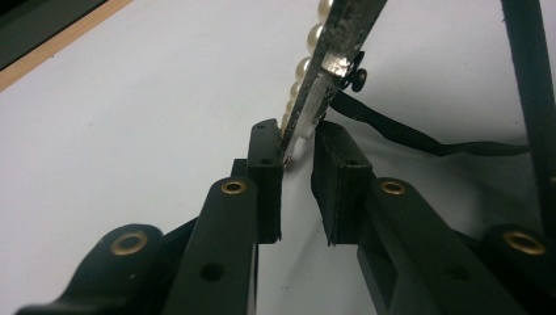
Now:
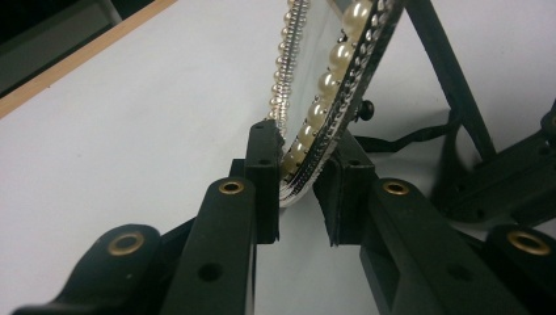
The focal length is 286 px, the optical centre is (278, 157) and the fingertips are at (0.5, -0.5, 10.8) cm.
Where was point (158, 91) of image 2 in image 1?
[168, 60]
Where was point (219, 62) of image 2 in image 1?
[233, 29]
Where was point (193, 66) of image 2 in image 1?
[205, 33]
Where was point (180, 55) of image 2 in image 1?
[190, 23]
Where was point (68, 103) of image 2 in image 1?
[74, 73]
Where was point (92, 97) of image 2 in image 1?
[98, 67]
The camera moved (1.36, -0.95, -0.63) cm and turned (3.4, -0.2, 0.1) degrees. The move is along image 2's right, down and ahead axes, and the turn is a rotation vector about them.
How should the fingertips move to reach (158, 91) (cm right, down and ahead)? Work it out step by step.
Match in image 1: (168, 60)
Lens distortion: small
Corrected for the turn = (168, 60) rotated by (-3.4, 0.2, -0.1) degrees = (171, 79)
Disparity in x = 171 - 158 = 13 px
Pixels from centre = 171 - 278 = -107 px
Depth = (focal length * move right - pixels from centre * move ahead) / disparity = (286 * 1.36 - (-107) * (-0.63)) / 13 = (388.96 - 67.41) / 13 = 321.55 / 13 = 24.7 cm
Right of the camera = (x - centre x) * depth / focal length = (158 - 278) * 24.7 / 286 = -10.4 cm
Down from the camera = (y - centre y) * depth / focal length = (91 - 157) * 24.7 / 286 = -5.7 cm
From the fingertips = (right, down, depth) - fingertips = (-10.4, -5.7, 24.7) - (0.5, -0.5, 10.8) = (-10.9, -5.2, 13.9) cm
Is that point where the fingertips would close? no
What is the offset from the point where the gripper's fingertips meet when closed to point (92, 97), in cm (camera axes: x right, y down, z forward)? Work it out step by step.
Match in image 1: (98, 67)
Lens distortion: small, but the shift is too small to rely on once the turn is undone
Depth ≈ 26.4 cm
Right of the camera ≈ -17.4 cm
Down from the camera ≈ -5.6 cm
From the fingertips = (right, down, depth) - fingertips = (-17.4, -5.6, 26.4) - (0.5, -0.5, 10.8) = (-17.9, -5.1, 15.6) cm
Is that point where the fingertips would close? no
